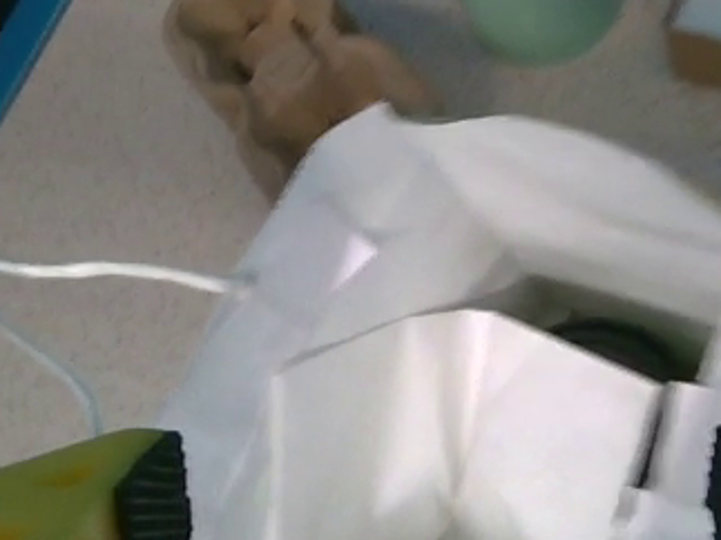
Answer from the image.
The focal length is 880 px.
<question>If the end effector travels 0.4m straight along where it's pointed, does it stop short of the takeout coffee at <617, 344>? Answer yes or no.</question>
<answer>no</answer>
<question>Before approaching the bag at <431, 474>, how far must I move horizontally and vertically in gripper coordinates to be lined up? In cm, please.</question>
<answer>0.3 left, 19.5 down</answer>
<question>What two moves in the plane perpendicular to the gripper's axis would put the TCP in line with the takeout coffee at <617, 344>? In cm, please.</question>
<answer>6.8 right, 14.3 down</answer>
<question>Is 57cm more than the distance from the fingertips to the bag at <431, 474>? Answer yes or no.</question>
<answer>yes</answer>
